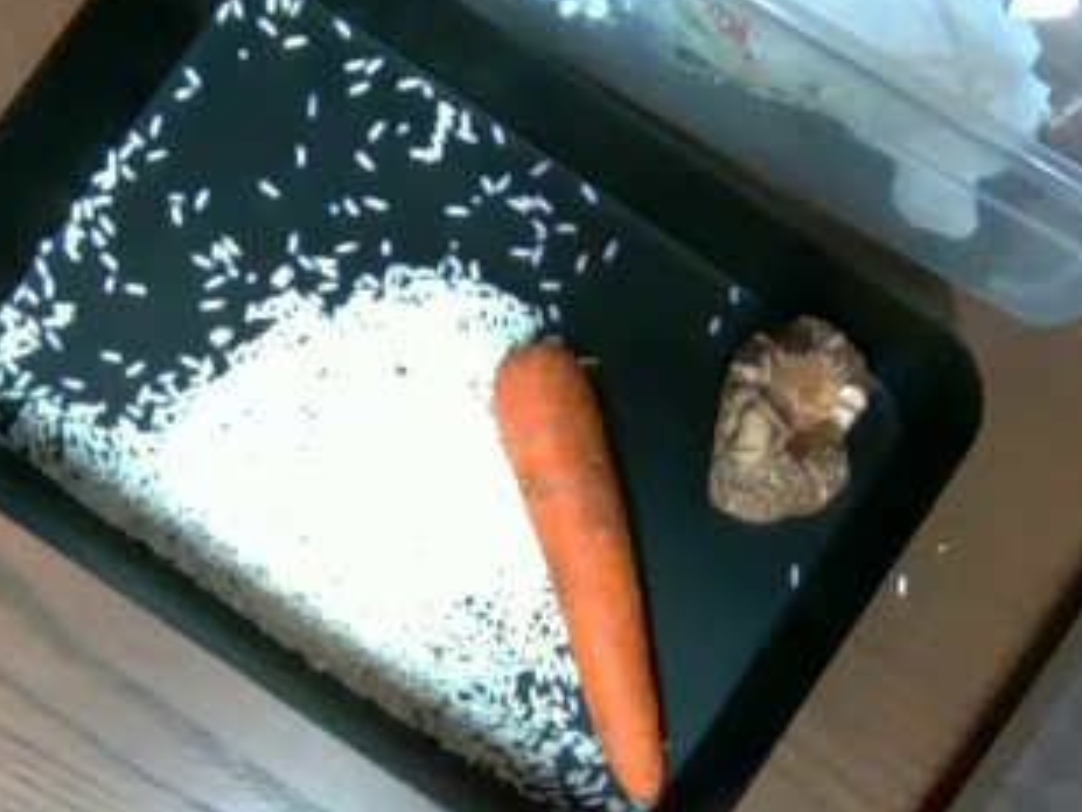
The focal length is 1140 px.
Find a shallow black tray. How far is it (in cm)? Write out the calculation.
Location: (751, 631)
Endpoints: (11, 106), (831, 657)
Apparent size = √((831 - 11)² + (657 - 106)²) = 988 px
Real size ≈ 28.1 cm
Depth = focal length · real size / apparent size = 1140 · 28.1 / 988 = 32.4 cm
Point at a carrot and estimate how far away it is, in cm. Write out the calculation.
Location: (541, 397)
Endpoints: (526, 346), (660, 792)
Apparent size = √((660 - 526)² + (792 - 346)²) = 466 px
Real size ≈ 13.5 cm
Depth = focal length · real size / apparent size = 1140 · 13.5 / 466 = 33.0 cm
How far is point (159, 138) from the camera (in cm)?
35.3
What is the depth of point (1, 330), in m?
0.35
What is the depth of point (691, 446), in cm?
35.0
